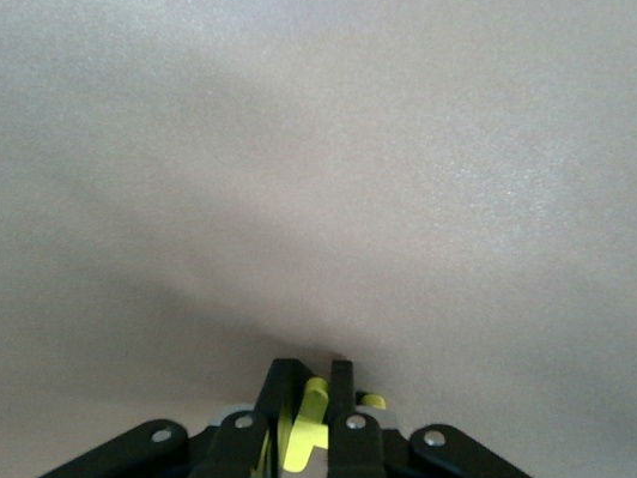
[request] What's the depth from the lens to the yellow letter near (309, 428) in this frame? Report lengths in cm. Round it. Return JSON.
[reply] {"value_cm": 15}
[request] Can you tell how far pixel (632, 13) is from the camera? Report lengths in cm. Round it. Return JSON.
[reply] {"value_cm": 14}
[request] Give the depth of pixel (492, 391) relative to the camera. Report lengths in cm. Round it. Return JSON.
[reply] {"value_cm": 16}
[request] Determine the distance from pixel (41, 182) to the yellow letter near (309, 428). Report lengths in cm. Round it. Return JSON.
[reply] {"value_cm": 11}
